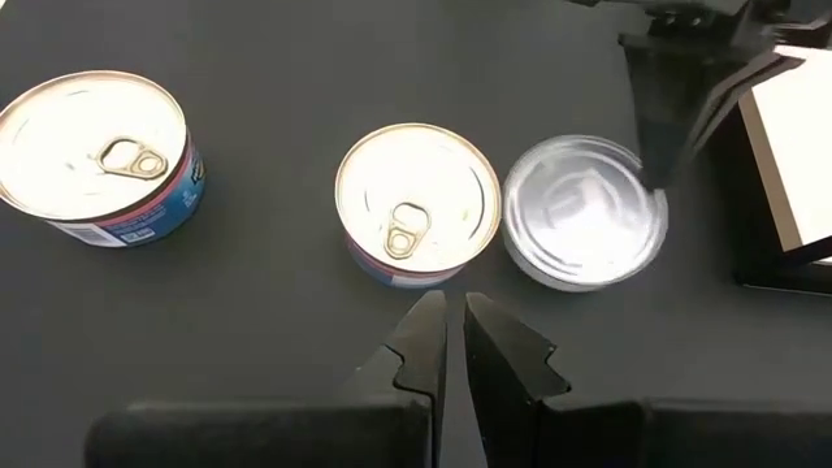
> Moving the pull-tab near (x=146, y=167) the greatest distance sideways to touch a side border, which border, right or left, would it touch?
right
> If the camera were level and pointing due north, would the pull-tab be toward the west or east?
west
